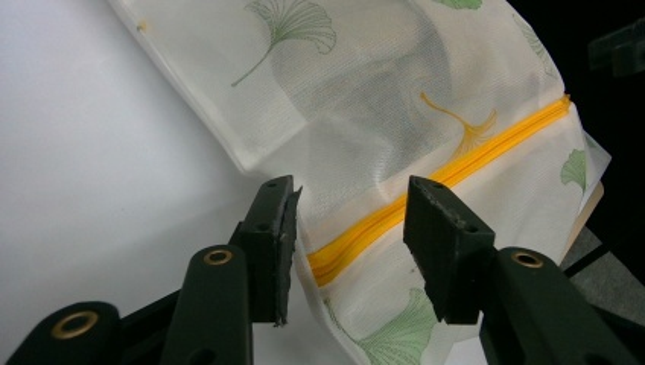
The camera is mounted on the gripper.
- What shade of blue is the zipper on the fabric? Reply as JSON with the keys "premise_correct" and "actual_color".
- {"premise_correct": false, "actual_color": "yellow-orange"}
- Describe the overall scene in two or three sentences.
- A pale mesh fabric item with printed leaves and a yellow-orange zipper lies on a smooth white surface. Two dark gripper jaws reach in from the bottom of the view, on either side of part of the zipper. The area at the right edge is mostly dark.
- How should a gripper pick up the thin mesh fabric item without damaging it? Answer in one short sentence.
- Pinch a fold of it gently and lift slowly so the mesh doesn't snag or tear.
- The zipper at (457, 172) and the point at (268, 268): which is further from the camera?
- The zipper at (457, 172).
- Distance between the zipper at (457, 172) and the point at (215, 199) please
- Around 0.135m.
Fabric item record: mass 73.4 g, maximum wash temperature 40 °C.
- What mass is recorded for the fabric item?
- 73.4 g
